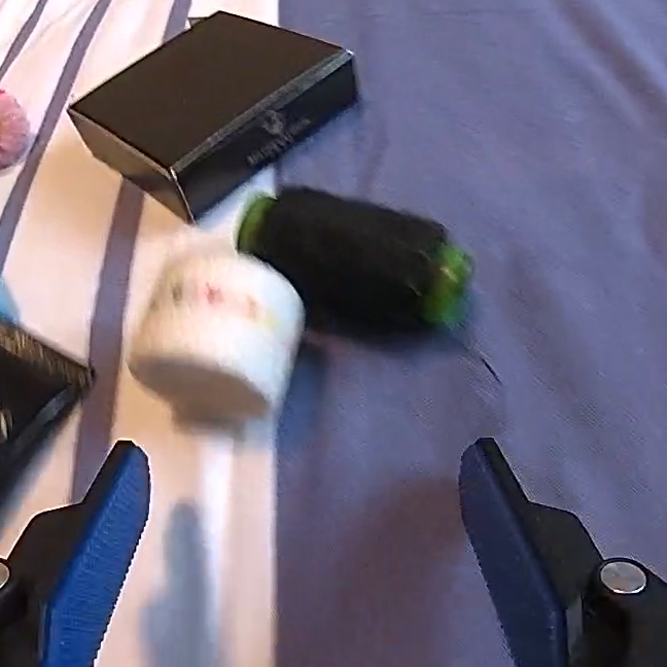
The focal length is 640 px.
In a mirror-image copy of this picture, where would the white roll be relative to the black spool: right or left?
right
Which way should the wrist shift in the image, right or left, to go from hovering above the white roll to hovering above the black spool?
right
